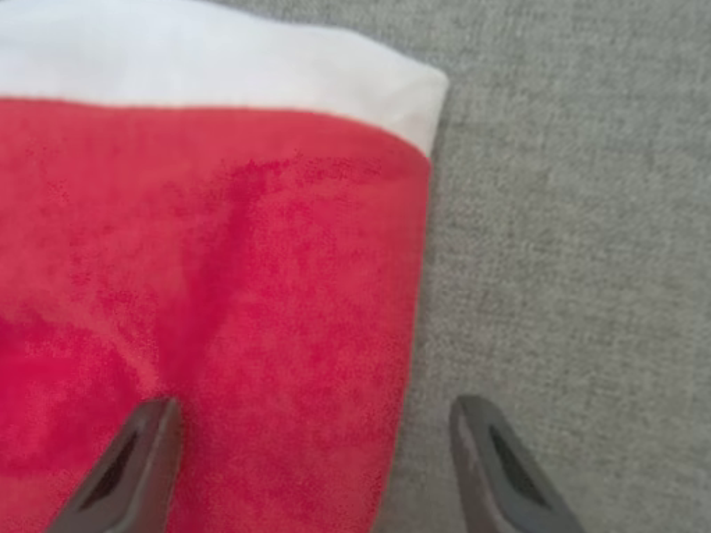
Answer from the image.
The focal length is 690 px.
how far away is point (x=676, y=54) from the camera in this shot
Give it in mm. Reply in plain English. Estimated at 113mm.
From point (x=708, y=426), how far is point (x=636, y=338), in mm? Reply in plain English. I'd say 16mm.
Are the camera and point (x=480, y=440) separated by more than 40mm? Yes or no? Yes
